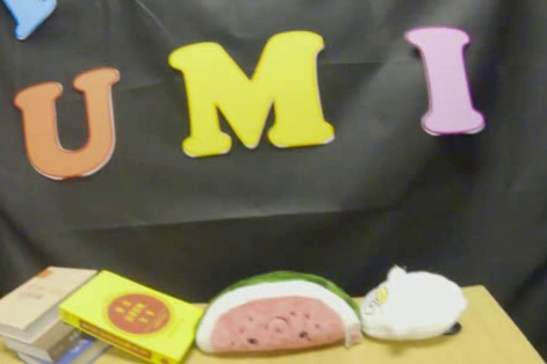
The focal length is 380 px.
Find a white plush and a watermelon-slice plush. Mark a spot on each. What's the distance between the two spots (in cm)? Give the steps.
White plush: at (411, 311), depth ~ 58.6 cm
Watermelon-slice plush: at (281, 311), depth ~ 61.6 cm
Gap in the image plane ~ 22.2 cm
Depth gap = 61.6 - 58.6 = 3.0 cm
Straight-line distance = sqrt(gap in the image plane**2 + depth gap**2) = sqrt(22.2**2 + 3.0**2) = 22.4 cm
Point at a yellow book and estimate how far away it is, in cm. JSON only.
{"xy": [127, 314], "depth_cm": 66.6}
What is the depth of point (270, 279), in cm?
65.2
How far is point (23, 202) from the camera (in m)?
0.914
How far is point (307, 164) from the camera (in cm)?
83.0
